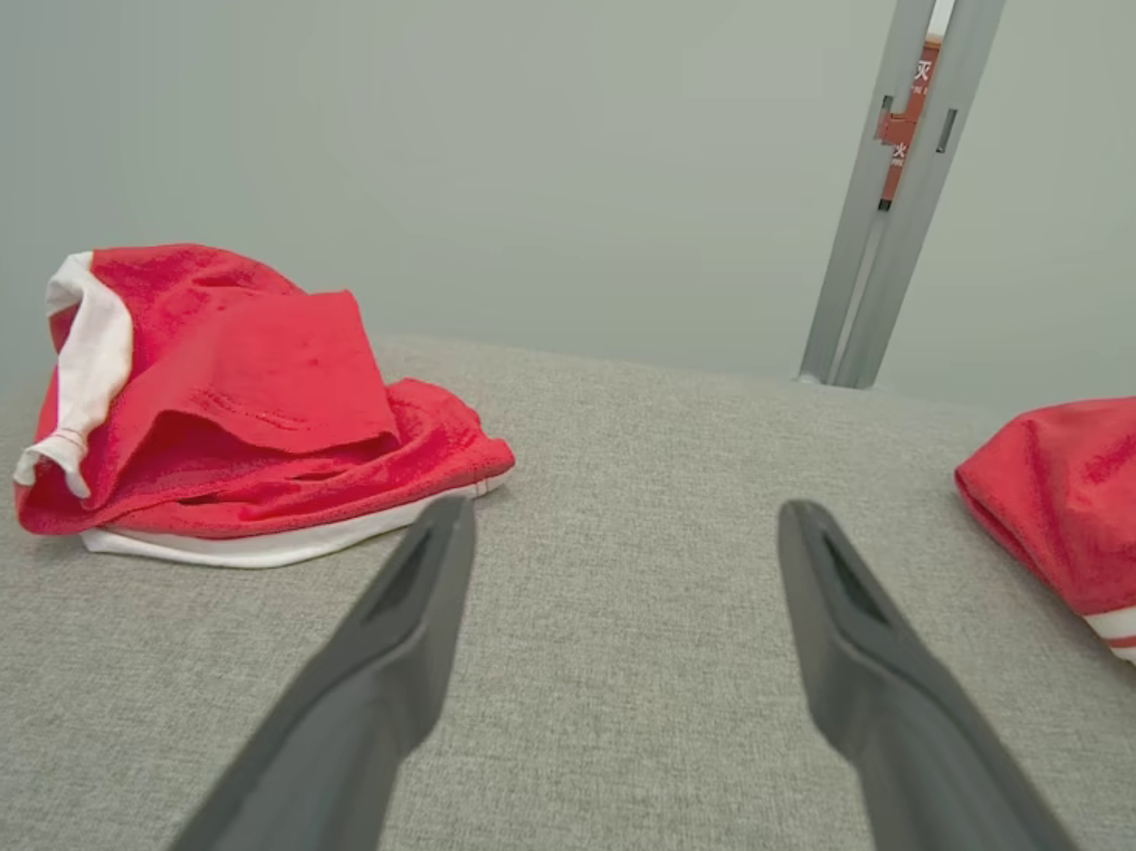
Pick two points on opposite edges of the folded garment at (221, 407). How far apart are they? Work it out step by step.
Actual span ≈ 17.5 cm
Edge pixels: (49, 387), (505, 442)
Span in the image = √((505 - 49)² + (442 - 387)²) = 459 px
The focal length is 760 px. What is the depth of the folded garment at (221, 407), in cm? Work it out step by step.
Depth = focal length · actual span / span in the image = 760 · 17.5 / 459 = 29.0 cm
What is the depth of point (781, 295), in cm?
73.4
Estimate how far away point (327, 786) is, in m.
0.07
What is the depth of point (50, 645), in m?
0.23
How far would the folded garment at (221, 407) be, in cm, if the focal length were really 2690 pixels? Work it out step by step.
Depth = focal length · actual span / span in the image = 2690 · 17.5 / 459 = 102.6 cm
